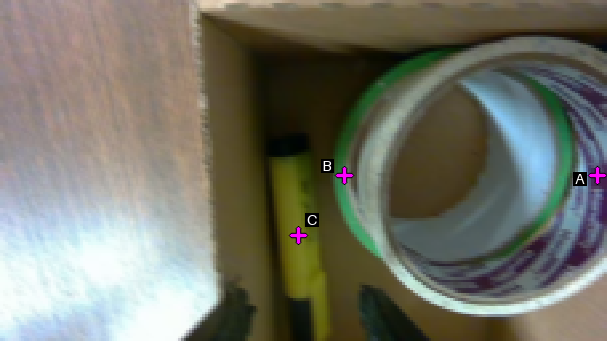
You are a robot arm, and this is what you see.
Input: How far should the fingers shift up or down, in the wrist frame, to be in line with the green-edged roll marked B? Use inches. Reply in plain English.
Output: It's 0.6 in up.
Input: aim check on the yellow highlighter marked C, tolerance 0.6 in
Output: No
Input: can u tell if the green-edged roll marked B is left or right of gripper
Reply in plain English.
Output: Right for the green-edged roll marked B.
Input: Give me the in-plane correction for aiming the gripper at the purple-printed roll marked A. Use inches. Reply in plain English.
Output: It needs 4.0 in right and 1.0 in up.
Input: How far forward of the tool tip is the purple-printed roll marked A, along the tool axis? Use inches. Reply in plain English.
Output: 1.4 in more.
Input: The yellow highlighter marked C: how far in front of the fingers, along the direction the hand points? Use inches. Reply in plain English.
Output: Something like 2.9 in.
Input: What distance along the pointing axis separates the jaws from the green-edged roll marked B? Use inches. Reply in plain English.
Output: 2.3 in ahead.
